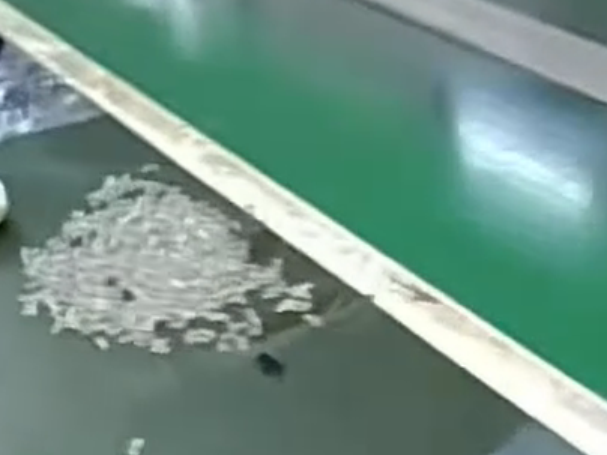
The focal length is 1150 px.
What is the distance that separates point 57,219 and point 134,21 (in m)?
0.949

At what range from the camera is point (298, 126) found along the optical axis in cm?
170.7

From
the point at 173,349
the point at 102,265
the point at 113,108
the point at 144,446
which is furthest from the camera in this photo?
the point at 113,108

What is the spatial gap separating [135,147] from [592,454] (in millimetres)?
452

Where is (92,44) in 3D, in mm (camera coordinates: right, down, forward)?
(-321, -279, 1743)

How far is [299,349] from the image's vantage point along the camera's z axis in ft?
2.319

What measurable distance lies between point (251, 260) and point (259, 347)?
0.298 feet

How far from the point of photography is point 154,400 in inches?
26.56

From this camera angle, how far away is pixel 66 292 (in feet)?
2.494

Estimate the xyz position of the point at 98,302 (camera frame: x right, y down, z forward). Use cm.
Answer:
(-13.4, 4.9, 75.2)

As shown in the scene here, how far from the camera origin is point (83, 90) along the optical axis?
0.995 metres

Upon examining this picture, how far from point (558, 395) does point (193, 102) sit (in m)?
1.175

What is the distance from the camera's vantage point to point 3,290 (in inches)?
30.38

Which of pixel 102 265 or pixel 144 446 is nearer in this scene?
pixel 144 446

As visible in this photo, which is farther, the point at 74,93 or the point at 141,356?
the point at 74,93

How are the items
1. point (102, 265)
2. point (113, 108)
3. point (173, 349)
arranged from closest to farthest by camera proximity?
point (173, 349)
point (102, 265)
point (113, 108)

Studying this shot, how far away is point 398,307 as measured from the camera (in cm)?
73.3

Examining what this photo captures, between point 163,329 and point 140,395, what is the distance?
6.2 cm

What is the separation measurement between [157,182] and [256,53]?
0.871 meters

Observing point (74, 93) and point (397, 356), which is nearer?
point (397, 356)

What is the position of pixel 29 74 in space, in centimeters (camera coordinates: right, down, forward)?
(-24.4, -13.6, 102.1)

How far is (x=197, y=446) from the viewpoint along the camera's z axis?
25.37 inches

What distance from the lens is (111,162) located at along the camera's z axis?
0.896 metres
